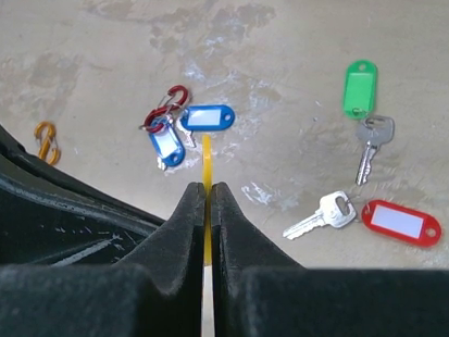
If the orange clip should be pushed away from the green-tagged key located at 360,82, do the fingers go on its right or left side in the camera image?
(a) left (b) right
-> b
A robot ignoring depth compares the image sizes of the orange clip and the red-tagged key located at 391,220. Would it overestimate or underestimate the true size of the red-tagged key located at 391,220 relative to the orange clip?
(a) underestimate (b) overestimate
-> b
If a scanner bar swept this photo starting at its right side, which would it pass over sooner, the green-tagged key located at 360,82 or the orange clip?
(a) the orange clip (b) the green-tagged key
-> b
